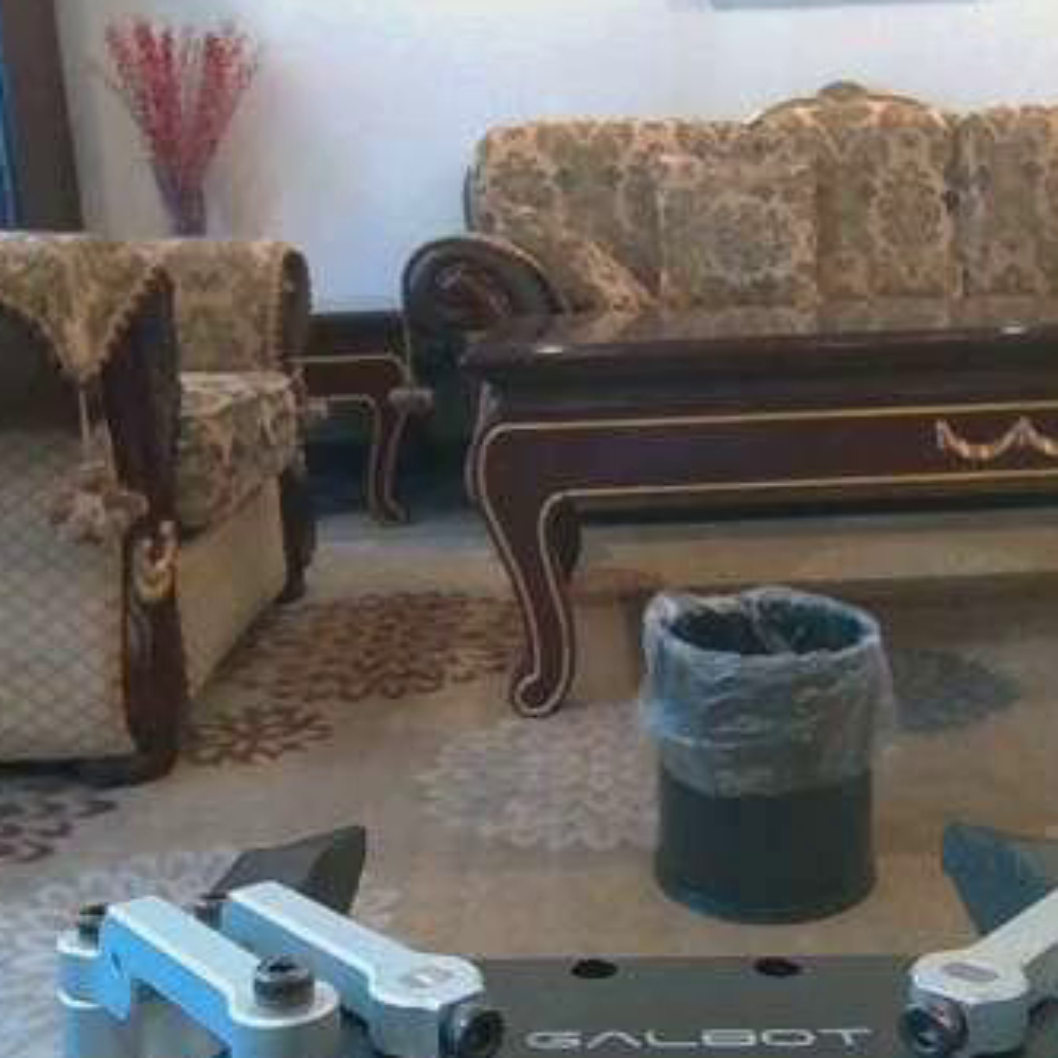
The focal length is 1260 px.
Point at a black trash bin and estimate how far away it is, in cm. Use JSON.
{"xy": [767, 681], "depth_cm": 113.6}
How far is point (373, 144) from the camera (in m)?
3.542
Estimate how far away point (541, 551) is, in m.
1.687
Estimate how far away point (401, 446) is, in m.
3.004
